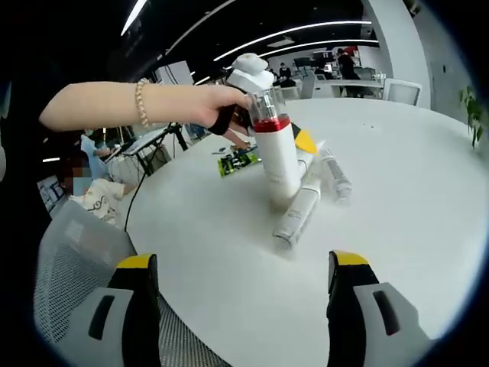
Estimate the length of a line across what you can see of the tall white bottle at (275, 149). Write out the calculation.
Actual span ≈ 4.5 cm
Endpoints: (259, 153), (294, 145)
Apparent span = √((294 − 259)² + (153 − 145)²) = 36 px
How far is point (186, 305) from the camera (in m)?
0.15
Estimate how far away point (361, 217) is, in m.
0.17
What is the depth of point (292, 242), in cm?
16.6
